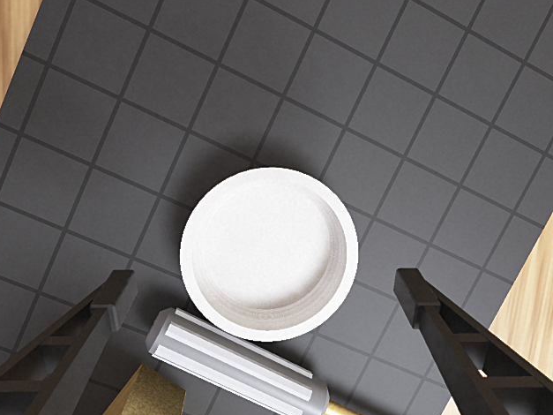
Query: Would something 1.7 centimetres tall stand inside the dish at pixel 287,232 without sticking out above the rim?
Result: no
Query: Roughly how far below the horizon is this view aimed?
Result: approximately 79°
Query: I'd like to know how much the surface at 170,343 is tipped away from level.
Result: approximately 7°
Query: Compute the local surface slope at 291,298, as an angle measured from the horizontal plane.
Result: approximately 1°
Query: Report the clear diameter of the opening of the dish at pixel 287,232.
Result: approximately 5.7 centimetres
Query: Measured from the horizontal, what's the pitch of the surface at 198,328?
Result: approximately 67°
